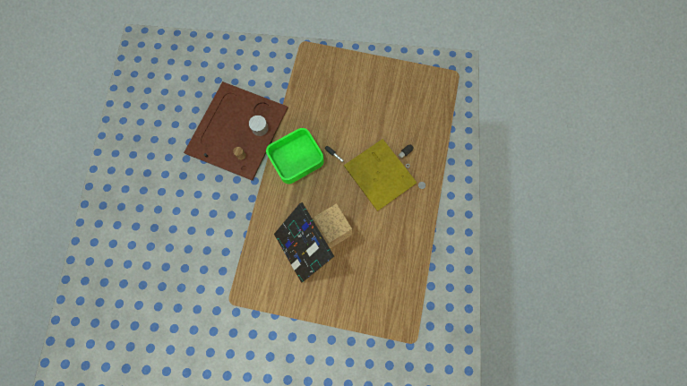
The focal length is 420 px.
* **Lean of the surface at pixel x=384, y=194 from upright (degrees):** 90 degrees
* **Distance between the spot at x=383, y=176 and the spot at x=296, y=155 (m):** 0.217 m
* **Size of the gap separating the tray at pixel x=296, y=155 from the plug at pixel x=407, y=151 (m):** 0.181 m
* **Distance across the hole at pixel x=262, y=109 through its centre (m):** 0.041 m
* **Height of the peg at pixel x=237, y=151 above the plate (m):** 0.031 m
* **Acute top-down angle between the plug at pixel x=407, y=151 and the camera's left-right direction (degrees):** 40 degrees
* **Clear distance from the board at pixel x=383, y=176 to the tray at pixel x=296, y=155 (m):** 0.049 m
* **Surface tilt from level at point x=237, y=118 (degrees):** 0 degrees
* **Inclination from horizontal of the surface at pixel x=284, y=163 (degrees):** 0 degrees
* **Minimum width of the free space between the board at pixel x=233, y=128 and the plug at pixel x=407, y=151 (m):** 0.299 m
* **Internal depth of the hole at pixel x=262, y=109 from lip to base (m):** 0.007 m
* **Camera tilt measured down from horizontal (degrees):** 77 degrees
